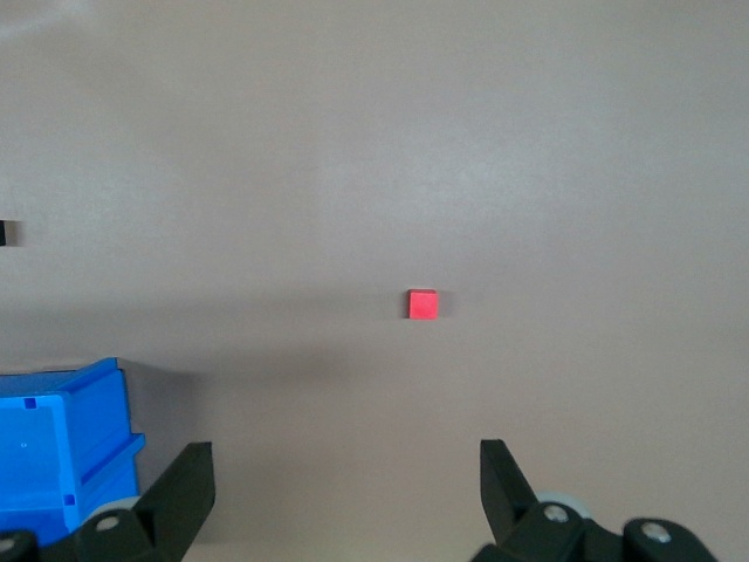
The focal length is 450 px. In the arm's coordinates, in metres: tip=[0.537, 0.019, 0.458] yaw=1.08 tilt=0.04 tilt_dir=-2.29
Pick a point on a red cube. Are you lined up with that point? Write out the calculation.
Red cube: at (423, 305)
Spot straight below the gripper: (380, 290)
Offset right in the picture ≈ 0.057 m
Offset up in the picture ≈ -0.016 m
Picture right, in the arm's axes = (cos(yaw), sin(yaw)) = (cos(1.08), sin(1.08)) = (0.471, 0.882)
Picture up, in the arm's axes = (-sin(yaw), cos(yaw)) = (-0.882, 0.471)
Move = offset right * picture right + offset up * picture up = 0.057 * (0.471, 0.882) + (-0.016) * (-0.882, 0.471) = (0.041, 0.043) m
Target = tip + move = (0.537, 0.019) + (0.041, 0.043) = (0.578, 0.062) m
Distance to move = sqrt(0.041^2 + 0.043^2) = 0.059 m
Lined up (within 0.02 m)? 0.059 >= 0.02, so no
